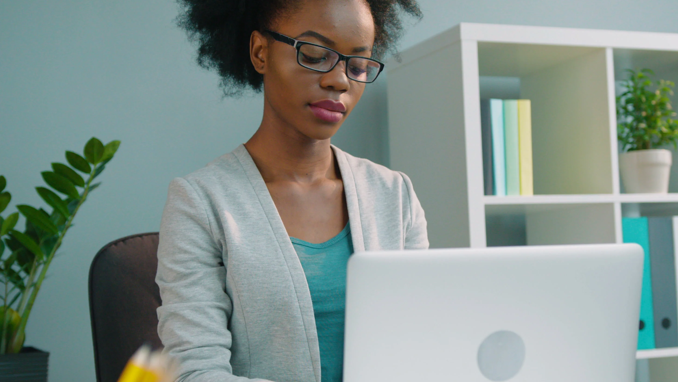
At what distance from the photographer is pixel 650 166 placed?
1.98 metres

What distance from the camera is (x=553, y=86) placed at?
2091 mm

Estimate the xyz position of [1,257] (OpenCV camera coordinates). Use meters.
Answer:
(-0.77, 0.15, 1.70)

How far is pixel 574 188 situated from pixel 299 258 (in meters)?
1.07

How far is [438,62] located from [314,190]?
0.71 metres

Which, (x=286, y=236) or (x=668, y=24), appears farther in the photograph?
(x=668, y=24)

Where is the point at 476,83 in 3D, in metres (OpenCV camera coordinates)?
(0.33, -0.26, 1.79)

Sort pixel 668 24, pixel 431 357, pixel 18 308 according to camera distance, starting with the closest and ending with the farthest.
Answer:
pixel 431 357, pixel 18 308, pixel 668 24

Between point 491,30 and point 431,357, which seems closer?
point 431,357

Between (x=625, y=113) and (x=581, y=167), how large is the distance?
205 millimetres

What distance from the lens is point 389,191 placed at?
4.52 ft

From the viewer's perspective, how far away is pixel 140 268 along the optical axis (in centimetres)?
134

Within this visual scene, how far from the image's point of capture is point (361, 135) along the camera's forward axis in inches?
84.6

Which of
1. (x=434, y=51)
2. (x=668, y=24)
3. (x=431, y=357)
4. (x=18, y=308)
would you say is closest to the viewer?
(x=431, y=357)

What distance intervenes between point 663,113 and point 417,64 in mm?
680

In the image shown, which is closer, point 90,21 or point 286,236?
point 286,236

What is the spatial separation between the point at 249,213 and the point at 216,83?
2.82ft

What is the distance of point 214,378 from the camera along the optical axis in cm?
100

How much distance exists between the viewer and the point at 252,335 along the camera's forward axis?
1176 millimetres

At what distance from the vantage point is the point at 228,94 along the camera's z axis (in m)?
1.51

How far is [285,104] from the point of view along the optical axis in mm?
1235

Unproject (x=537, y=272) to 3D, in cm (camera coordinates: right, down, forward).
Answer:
(19, 8, 69)

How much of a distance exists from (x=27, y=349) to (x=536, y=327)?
1.31 metres
